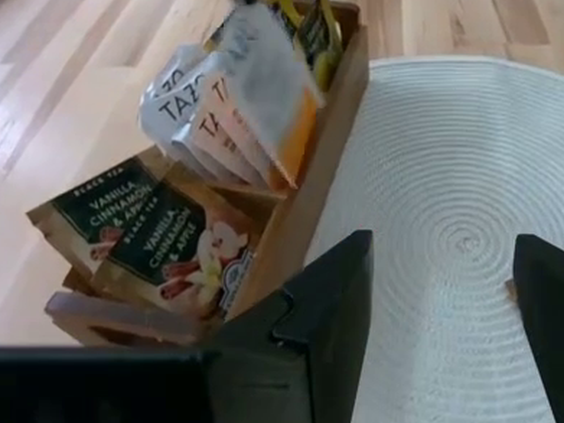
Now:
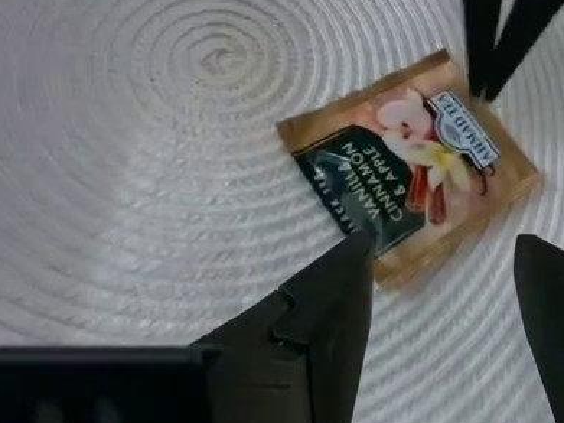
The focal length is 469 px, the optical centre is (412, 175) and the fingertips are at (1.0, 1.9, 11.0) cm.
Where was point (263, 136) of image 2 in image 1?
[496, 289]
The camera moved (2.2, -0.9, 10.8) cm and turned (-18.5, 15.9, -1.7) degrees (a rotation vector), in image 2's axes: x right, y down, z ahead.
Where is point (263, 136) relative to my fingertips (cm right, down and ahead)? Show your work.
Same point in image 1: (496, 289)
Lens distortion: small
With the camera's turn undone = (496, 289) rotated by (18.5, -15.9, 1.7) degrees = (362, 134)
Shift in x = 362 - 263 = 99 px
Pixels from centre = 362 - 412 = -50 px
Depth = (focal length * move right - pixels from centre * move ahead) / shift = (469 * 2.2 - (-50) * 10.8) / 99 = (1031.8 - (-540)) / 99 = 1571.8 / 99 = 15.9 cm
Right of the camera = (x - centre x) * depth / focal length = (263 - 412) * 15.9 / 469 = -5.1 cm
Down from the camera = (y - centre y) * depth / focal length = (136 - 175) * 15.9 / 469 = -1.3 cm
From the fingertips = (right, down, depth) - fingertips = (-5.1, -1.3, 15.9) - (1.0, 1.9, 11.0) = (-6.1, -3.2, 4.9) cm
Would closing now pinch that exact spot? no
